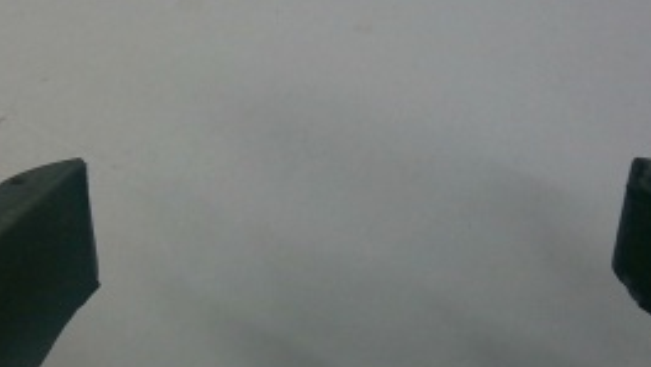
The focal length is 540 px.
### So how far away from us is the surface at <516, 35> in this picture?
165 millimetres.

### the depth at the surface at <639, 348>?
123 millimetres.

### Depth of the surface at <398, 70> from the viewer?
160 millimetres.

